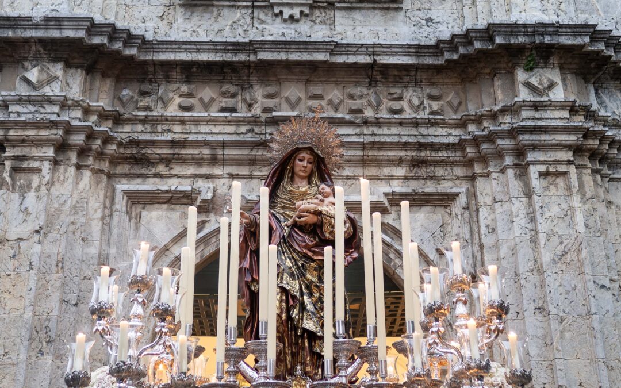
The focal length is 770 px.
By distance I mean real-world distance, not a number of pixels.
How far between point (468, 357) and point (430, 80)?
520 centimetres

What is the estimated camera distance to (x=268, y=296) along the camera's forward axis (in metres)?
3.62

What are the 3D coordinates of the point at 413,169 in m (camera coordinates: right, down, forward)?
(1.06, -0.25, 8.00)

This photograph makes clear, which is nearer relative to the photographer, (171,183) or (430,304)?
(430,304)

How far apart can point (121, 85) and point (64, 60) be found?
0.65 metres

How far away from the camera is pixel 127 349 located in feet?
11.4

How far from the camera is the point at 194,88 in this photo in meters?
8.25

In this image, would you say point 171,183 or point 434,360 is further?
point 171,183

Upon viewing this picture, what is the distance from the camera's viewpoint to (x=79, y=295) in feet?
23.6

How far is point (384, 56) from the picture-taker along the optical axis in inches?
321

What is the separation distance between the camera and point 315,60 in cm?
805

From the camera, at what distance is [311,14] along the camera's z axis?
8.59m

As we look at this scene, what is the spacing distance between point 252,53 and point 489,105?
99.8 inches

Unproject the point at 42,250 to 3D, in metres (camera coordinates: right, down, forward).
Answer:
(-2.47, 0.52, 7.11)

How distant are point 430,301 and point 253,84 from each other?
5033mm

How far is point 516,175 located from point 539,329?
1.54 meters

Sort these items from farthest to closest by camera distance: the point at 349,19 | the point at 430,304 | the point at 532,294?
the point at 349,19
the point at 532,294
the point at 430,304

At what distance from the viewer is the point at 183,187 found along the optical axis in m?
7.80

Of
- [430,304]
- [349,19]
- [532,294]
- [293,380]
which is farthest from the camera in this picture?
[349,19]

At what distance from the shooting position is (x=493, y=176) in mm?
7723

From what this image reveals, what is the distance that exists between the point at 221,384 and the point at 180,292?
609mm

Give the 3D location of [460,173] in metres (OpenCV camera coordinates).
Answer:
(1.55, -0.21, 7.96)

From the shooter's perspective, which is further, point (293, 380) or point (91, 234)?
point (91, 234)
